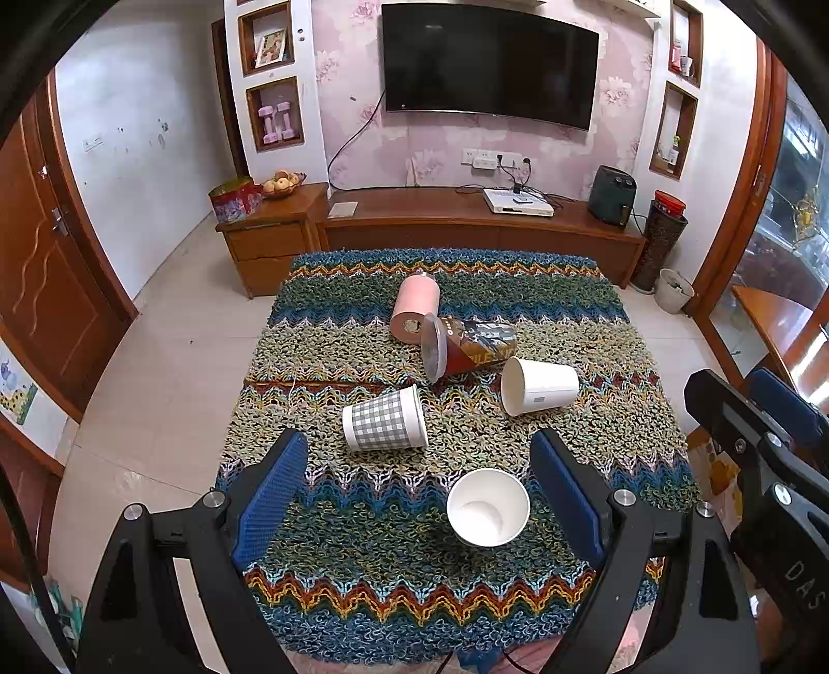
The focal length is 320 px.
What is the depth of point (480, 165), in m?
1.492
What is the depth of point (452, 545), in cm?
28.5
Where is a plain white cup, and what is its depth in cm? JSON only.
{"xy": [487, 504], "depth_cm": 30.7}
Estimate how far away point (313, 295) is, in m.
0.544
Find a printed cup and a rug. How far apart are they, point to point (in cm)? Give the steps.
Printed cup: at (387, 422), depth: about 31.8 cm
Rug: at (367, 576), depth: about 26.2 cm
Offset in the image plane: about 16.1 cm
Depth offset = 31.8 - 26.2 = 5.6 cm
Total distance = sqrt(offset in the image plane^2 + depth offset^2) = sqrt(16.1^2 + 5.6^2) = 17.0 cm
